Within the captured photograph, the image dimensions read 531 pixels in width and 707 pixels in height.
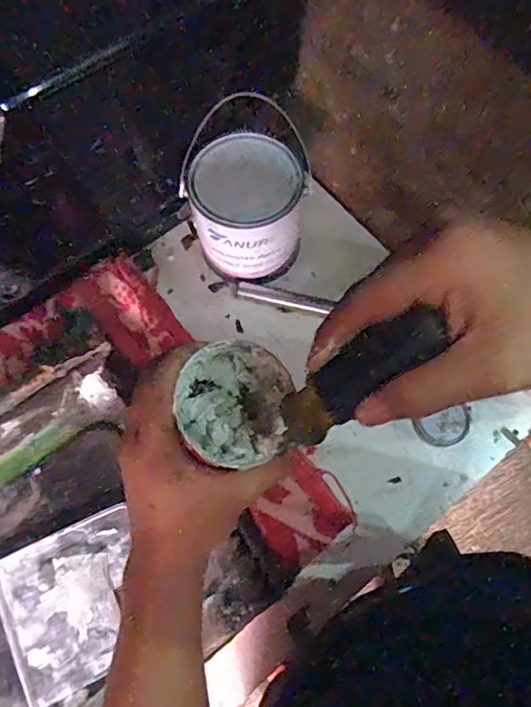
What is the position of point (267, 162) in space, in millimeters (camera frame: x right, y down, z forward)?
(3, -242, 693)

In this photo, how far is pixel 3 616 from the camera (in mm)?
579

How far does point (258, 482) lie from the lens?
0.324 m

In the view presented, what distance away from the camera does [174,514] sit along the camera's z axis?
31.4cm

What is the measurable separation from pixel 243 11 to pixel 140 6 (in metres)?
0.129

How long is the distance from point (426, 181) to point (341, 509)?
0.423m

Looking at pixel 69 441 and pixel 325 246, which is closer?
pixel 69 441

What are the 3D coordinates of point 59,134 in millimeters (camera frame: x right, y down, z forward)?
(-275, -293, 732)

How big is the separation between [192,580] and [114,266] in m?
0.529

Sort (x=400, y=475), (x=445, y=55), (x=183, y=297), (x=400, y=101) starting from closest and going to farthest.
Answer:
(x=445, y=55) < (x=400, y=101) < (x=400, y=475) < (x=183, y=297)

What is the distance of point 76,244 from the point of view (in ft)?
2.522

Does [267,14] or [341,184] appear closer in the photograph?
[267,14]

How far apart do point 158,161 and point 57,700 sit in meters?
0.669

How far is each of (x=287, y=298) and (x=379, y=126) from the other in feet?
0.823

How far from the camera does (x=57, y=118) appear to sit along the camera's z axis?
723mm

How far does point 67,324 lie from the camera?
2.510ft

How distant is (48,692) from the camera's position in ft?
1.845

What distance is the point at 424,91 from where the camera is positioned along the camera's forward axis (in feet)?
1.940

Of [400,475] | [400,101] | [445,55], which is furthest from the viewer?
[400,475]

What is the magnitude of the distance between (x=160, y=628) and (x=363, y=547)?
409 mm

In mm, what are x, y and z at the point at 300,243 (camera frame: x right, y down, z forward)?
(53, -168, 832)

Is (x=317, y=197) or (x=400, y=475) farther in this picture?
(x=317, y=197)

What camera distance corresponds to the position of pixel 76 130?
29.18 inches
